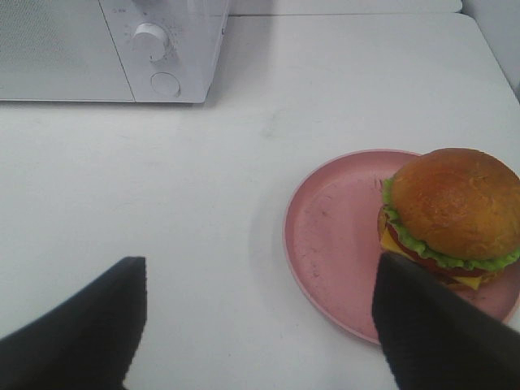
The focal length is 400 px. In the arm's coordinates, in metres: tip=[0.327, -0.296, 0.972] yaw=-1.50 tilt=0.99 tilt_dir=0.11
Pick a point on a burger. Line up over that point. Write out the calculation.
Burger: at (455, 211)
Where the gripper would land: below the image
Error right in the image ≈ 0.140 m
Error up in the image ≈ 0.111 m
Image right, in the arm's axes = (cos(yaw), sin(yaw)) = (cos(-1.50), sin(-1.50)) = (0.071, -0.997)
Image up, in the arm's axes = (-sin(yaw), cos(yaw)) = (0.997, 0.071)
Move = error right · image right + error up · image up = 0.140 · (0.071, -0.997) + 0.111 · (0.997, 0.071) = (0.121, -0.132) m
New position = tip + move = (0.327, -0.296) + (0.121, -0.132) = (0.448, -0.428) m
Distance to move = √(0.121² + (-0.132)²) = 0.179 m
Already lined up (within 0.02 m)? 0.179 ≥ 0.02, so no
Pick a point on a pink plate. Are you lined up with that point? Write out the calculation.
Pink plate: at (325, 235)
Where the gripper would land: below the image
Error right in the image ≈ 0.057 m
Error up in the image ≈ 0.144 m
Image right, in the arm's axes = (cos(yaw), sin(yaw)) = (cos(-1.50), sin(-1.50)) = (0.071, -0.997)
Image up, in the arm's axes = (-sin(yaw), cos(yaw)) = (0.997, 0.071)
Move = error right · image right + error up · image up = 0.057 · (0.071, -0.997) + 0.144 · (0.997, 0.071) = (0.148, -0.047) m
New position = tip + move = (0.327, -0.296) + (0.148, -0.047) = (0.475, -0.343) m
Distance to move = √(0.148² + (-0.047)²) = 0.155 m
Lined up (within 0.02 m)? 0.155 ≥ 0.02, so no
